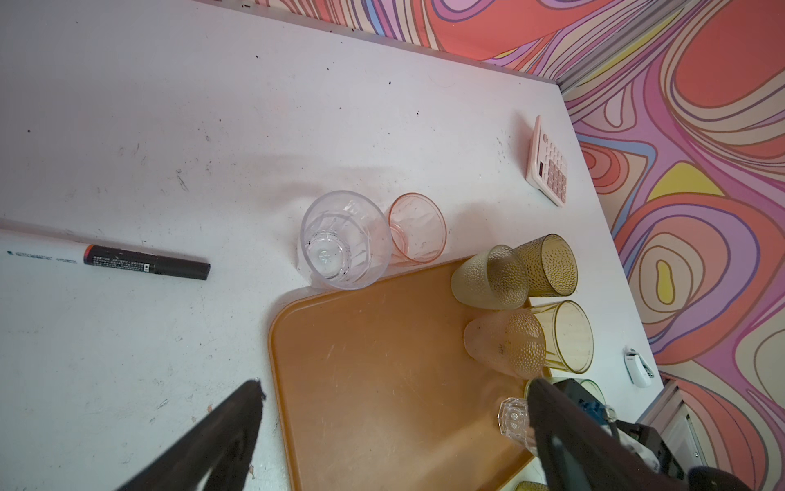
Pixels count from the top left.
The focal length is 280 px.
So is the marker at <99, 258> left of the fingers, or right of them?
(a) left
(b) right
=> (a) left
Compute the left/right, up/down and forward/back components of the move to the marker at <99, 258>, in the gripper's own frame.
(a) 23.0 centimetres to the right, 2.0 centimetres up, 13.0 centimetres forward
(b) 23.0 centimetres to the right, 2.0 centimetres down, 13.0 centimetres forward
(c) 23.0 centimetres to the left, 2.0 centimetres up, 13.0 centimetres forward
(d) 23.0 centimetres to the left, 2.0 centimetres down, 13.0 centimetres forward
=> (d) 23.0 centimetres to the left, 2.0 centimetres down, 13.0 centimetres forward
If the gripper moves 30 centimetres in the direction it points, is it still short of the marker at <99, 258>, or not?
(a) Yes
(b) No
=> (b) No
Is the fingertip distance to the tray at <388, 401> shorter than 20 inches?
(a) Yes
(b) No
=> (a) Yes
